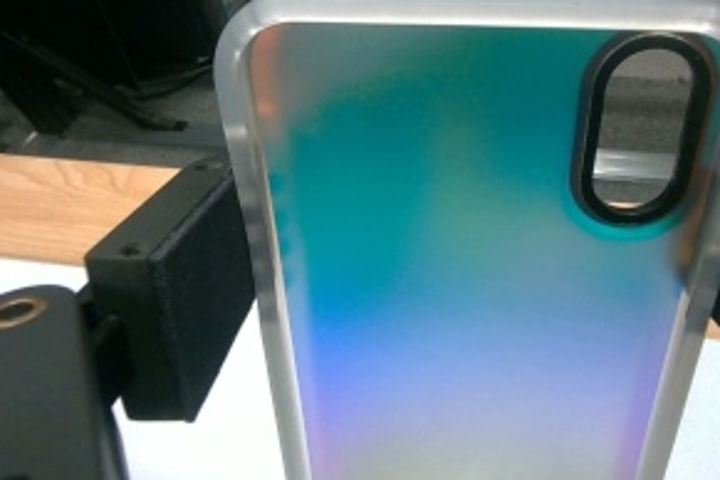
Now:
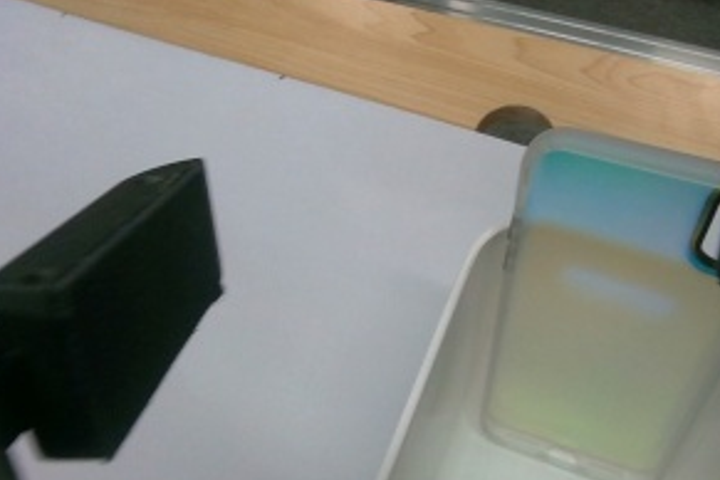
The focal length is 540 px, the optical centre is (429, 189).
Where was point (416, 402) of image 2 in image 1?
out of view
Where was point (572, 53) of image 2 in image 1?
hidden
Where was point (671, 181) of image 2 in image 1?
moved
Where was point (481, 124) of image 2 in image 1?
hidden
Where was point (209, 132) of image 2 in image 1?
hidden
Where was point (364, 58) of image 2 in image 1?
hidden
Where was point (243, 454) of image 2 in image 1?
out of view
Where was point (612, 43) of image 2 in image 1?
hidden
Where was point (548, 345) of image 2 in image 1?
out of view
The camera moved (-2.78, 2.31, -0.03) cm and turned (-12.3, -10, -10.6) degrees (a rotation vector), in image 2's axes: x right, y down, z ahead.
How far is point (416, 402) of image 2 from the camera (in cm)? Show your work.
Match in image 1: out of view, so can't triangulate
Estimated depth: about 15.6 cm
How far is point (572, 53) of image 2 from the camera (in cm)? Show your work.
Match in image 1: hidden, so can't triangulate
Estimated depth: about 36.5 cm
